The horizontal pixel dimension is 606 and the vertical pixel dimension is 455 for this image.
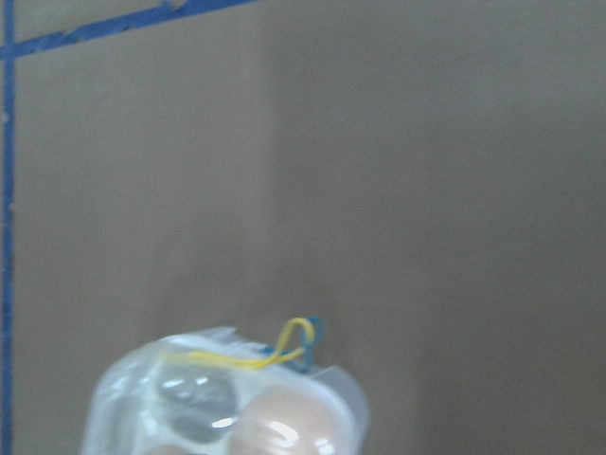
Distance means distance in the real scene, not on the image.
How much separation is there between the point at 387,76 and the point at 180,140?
0.116m

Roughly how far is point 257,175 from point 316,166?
1.27 inches

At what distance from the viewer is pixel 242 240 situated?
226mm

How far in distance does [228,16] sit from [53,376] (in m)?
0.234

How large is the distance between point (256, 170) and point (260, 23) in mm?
77

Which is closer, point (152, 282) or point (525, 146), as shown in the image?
point (525, 146)

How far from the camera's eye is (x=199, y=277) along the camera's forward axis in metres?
0.234

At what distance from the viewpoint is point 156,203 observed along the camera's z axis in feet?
0.803

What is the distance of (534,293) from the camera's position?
18.2 cm

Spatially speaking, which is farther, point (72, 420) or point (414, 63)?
point (72, 420)

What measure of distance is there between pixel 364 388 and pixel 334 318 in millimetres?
34

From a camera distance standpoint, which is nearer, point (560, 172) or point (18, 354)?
point (560, 172)

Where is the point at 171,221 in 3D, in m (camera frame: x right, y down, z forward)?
(-0.073, -0.003, 0.241)

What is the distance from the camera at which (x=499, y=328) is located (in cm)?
18.6

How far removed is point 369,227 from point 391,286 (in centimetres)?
2.9

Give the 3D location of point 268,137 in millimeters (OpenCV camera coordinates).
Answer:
(-18, -45, 224)

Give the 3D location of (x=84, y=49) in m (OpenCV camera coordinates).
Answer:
(-0.134, -0.107, 0.266)

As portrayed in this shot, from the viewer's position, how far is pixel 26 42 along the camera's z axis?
28.2cm

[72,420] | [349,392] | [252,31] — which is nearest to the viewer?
[349,392]

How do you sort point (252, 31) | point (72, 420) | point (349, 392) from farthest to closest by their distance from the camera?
point (72, 420) → point (252, 31) → point (349, 392)

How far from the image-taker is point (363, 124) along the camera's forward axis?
0.685 ft

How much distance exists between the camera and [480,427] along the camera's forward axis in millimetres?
187

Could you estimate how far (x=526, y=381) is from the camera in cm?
18.2
